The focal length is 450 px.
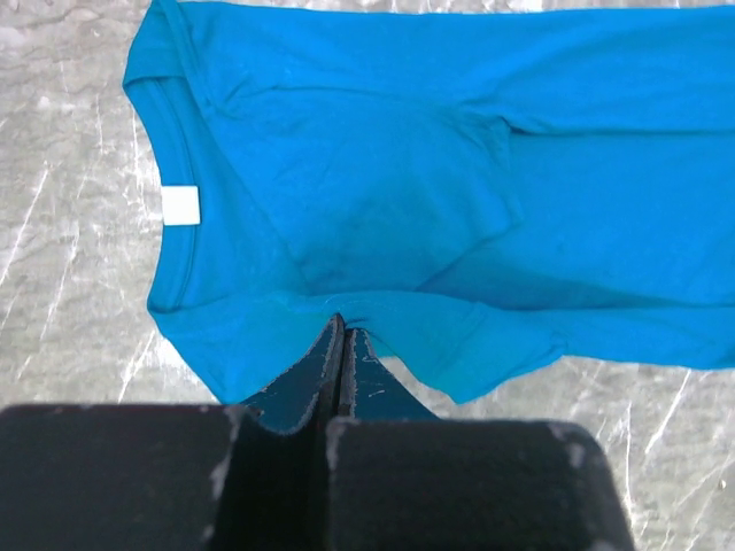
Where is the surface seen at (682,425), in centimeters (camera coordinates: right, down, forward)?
(27.1, 12.6, 38.0)

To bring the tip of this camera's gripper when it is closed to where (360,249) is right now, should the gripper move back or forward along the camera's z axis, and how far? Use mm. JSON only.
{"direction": "forward", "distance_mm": 179}

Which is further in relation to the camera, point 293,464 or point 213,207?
point 213,207

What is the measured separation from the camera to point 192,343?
12.66 inches

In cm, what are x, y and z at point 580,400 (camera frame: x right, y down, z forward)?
(17.6, 10.0, 36.7)

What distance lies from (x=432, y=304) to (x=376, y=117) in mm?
138

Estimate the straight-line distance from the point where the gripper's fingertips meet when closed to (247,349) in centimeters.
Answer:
18.1

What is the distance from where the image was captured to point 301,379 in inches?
3.72

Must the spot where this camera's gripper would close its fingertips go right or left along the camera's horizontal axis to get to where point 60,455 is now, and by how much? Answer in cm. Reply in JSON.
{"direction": "left", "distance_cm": 1.6}

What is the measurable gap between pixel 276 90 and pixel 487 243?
18.8cm

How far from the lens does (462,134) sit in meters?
0.323

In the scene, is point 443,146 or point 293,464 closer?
point 293,464

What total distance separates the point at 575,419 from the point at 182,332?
1.043ft

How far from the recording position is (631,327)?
344mm

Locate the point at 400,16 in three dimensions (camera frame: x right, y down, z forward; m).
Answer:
(0.024, -0.182, 0.310)

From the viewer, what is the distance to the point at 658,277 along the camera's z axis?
0.359 m

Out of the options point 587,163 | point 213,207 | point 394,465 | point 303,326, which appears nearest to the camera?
point 394,465

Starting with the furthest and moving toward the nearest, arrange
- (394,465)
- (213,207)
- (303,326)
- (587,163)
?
(587,163) > (213,207) > (303,326) > (394,465)

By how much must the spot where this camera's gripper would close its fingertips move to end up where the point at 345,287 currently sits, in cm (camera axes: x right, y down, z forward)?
(-0.9, -1.1, 18.2)

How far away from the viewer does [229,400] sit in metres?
0.324

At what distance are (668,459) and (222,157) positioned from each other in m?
0.439

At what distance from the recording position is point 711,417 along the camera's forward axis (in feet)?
1.254

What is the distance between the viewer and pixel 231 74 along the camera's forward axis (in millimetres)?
301

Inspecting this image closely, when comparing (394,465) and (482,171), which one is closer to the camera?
(394,465)

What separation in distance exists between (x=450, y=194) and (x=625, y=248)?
0.492 ft

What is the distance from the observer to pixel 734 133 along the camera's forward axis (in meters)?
0.350

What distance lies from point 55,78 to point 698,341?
510mm
